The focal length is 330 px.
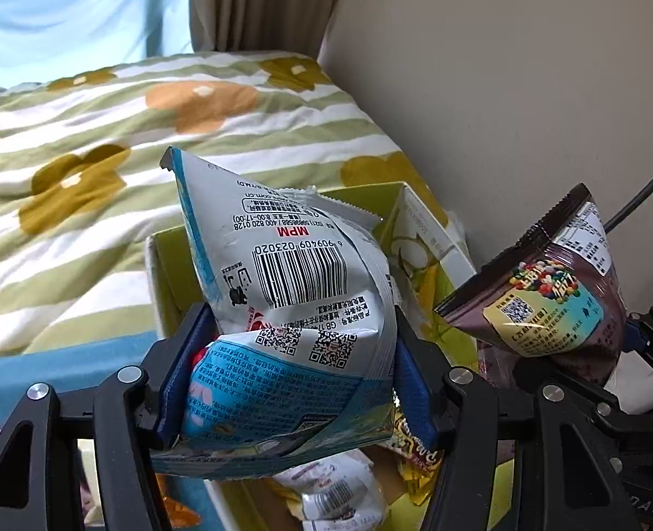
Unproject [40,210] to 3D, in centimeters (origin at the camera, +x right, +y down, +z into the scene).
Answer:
(-56.2, -9.1, 47.3)

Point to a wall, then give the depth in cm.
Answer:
[542, 56], 46.6 cm

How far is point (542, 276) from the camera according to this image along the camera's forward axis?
0.392ft

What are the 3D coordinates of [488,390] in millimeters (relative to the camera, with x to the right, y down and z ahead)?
(43, 34, 76)

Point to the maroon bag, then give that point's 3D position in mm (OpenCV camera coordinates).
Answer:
(548, 295), at (91, 15, 115)

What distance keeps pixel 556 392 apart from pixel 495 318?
4.9 cm

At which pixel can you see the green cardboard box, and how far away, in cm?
[428, 241], 30.9 cm

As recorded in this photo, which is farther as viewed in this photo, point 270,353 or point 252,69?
point 252,69

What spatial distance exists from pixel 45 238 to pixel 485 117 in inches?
37.50

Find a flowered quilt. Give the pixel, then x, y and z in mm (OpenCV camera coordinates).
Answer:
[81,176], at (-499, -169, 530)

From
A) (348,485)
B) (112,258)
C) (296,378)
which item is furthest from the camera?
(112,258)

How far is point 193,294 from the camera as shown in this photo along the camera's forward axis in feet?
0.82

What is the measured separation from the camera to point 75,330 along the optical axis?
388 mm

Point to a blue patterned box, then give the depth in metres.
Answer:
[44, 371], 0.237 metres

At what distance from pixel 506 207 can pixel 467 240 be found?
0.508 feet

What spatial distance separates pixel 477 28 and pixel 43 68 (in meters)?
1.38

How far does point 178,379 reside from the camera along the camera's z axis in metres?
0.08

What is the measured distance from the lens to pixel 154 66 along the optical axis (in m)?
0.80

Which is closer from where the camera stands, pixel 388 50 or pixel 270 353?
pixel 270 353

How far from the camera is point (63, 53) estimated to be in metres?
0.71

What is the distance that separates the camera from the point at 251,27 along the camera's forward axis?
36.72 inches

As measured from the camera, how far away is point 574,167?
0.50 m
